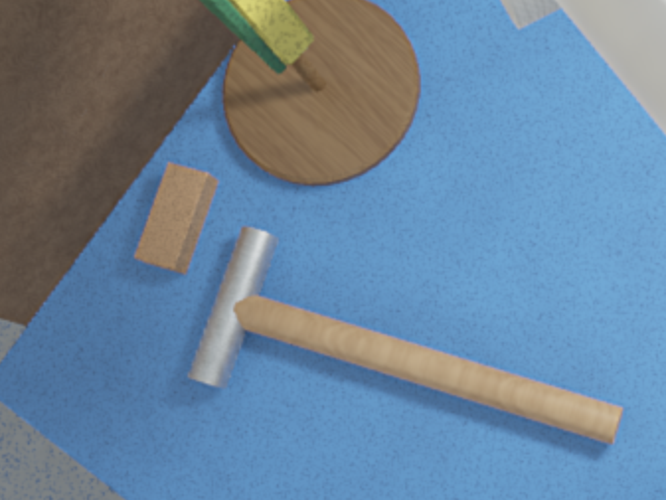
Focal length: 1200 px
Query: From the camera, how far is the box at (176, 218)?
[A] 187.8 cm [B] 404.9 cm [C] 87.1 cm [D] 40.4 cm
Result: C
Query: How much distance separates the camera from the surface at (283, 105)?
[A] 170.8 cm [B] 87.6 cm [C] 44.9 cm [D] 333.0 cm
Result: B
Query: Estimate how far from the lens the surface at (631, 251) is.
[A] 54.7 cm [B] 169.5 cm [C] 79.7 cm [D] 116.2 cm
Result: C
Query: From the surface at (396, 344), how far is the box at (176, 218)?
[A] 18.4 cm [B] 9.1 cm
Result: A
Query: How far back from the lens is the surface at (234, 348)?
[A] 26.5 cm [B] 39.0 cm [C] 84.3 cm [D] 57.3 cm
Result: C
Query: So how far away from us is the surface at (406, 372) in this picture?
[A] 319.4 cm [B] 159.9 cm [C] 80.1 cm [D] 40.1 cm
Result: C
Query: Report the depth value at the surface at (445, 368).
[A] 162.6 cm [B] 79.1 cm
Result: B
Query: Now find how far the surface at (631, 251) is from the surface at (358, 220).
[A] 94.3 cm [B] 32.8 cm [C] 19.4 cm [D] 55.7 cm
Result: C
